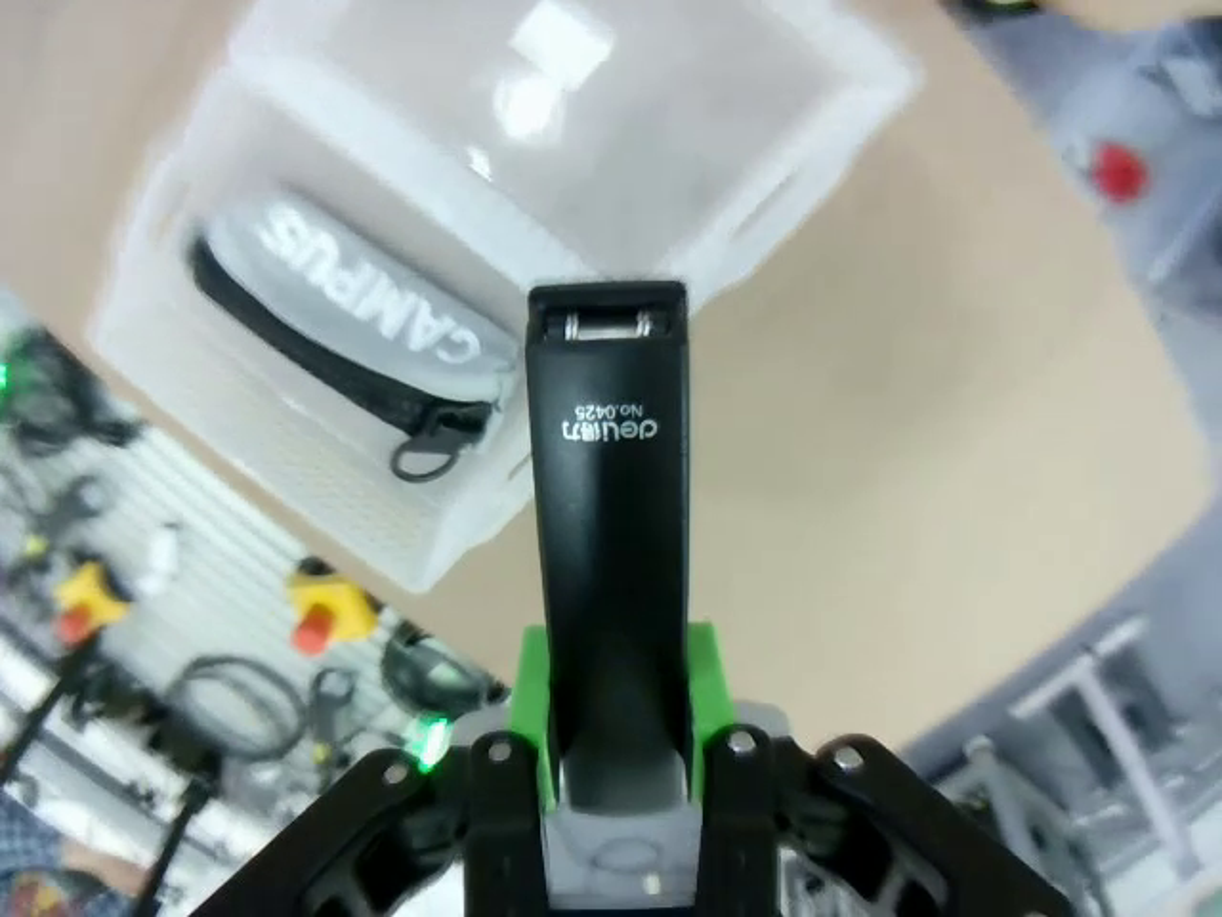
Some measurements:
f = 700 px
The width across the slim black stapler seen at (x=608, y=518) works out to 2.6 cm.
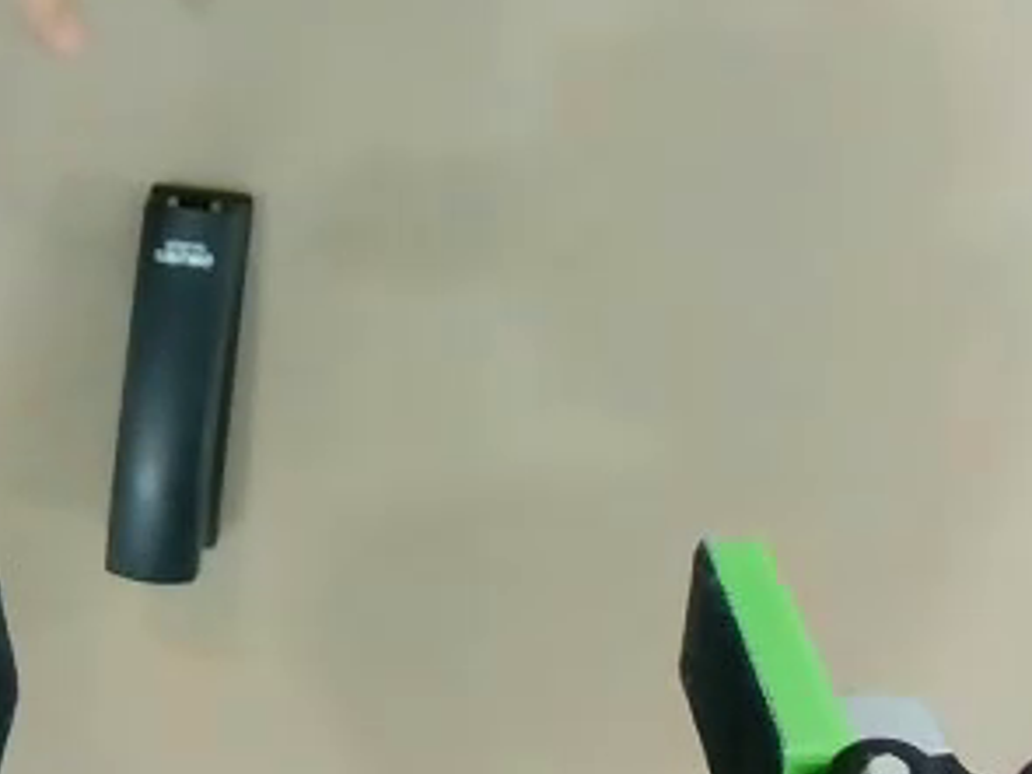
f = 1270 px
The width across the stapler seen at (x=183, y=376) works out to 3.1 cm.
